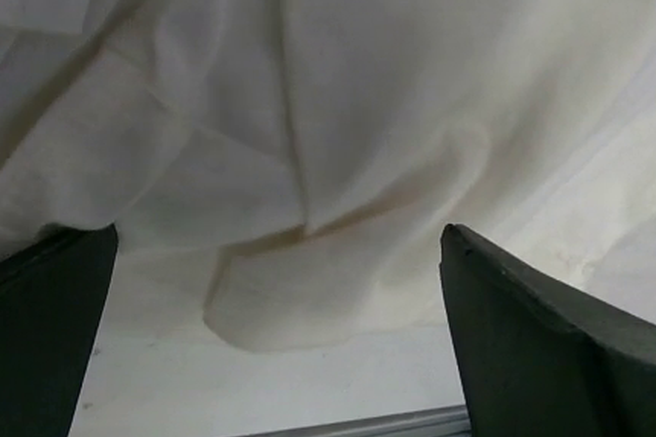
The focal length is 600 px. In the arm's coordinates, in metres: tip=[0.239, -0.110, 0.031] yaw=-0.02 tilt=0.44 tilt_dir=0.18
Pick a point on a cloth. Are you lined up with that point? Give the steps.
Cloth: pixel (350, 22)
Going straight down, the gripper lands at: (265, 213)
Error right in the picture ≈ 0.025 m
Error up in the picture ≈ 0.047 m
Picture right, in the arm's axes = (cos(yaw), sin(yaw)) = (cos(-0.02), sin(-0.02)) = (1.000, -0.020)
Picture up, in the arm's axes = (-sin(yaw), cos(yaw)) = (0.020, 1.000)
Move = error right * picture right + error up * picture up = 0.025 * (1.000, -0.020) + 0.047 * (0.020, 1.000) = (0.026, 0.046) m
Goal = tip + move = (0.239, -0.110) + (0.026, 0.046) = (0.265, -0.064) m
Distance to move = sqrt(0.026^2 + 0.046^2) = 0.053 m
Lined up (within 0.02 m)? 0.053 >= 0.02, so no
